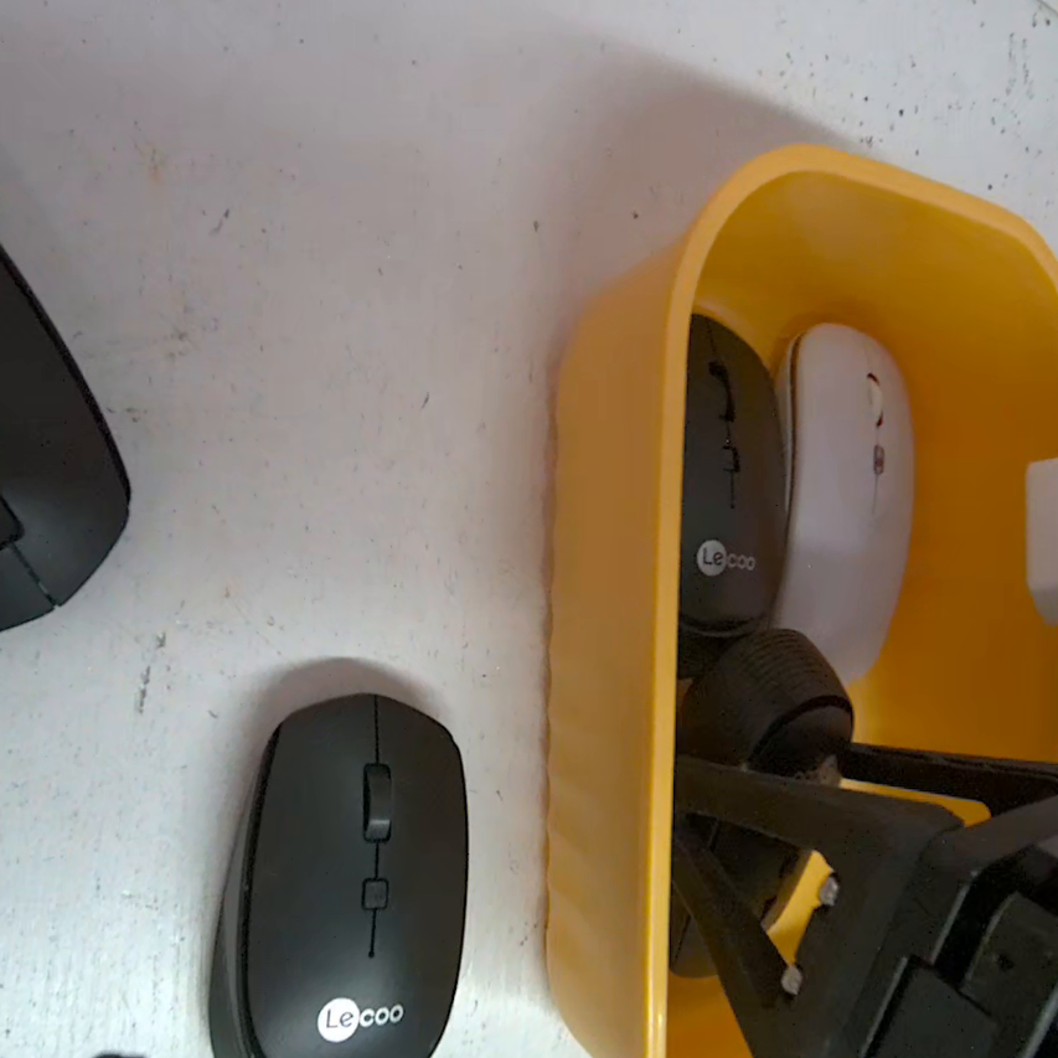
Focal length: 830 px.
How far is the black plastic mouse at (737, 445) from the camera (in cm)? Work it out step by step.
Real size ≈ 8.2 cm
Opposite edges: (730, 641), (741, 338)
Size in the image = √((741 - 730)² + (641 - 338)²) = 303 px
Distance from the camera = focal length × real size / size in the image = 830 × 8.2 / 303 = 22.5 cm
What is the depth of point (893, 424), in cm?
26.7
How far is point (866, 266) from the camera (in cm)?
24.2
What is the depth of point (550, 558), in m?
0.24
